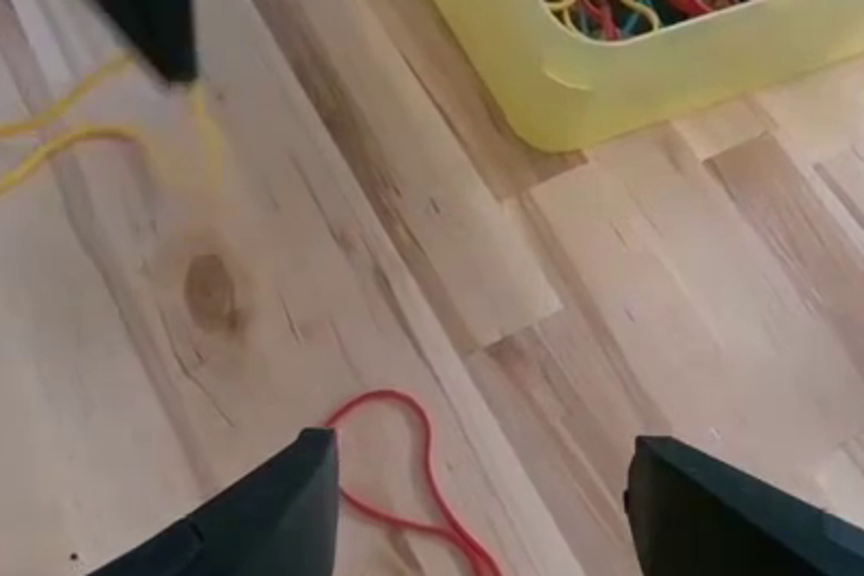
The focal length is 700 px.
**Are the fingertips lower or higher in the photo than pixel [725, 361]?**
lower

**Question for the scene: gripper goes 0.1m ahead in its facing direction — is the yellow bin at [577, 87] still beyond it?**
yep

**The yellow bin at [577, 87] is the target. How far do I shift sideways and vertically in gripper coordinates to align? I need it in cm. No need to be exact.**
4cm right, then 5cm up

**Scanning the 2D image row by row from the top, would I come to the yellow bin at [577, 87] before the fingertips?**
yep

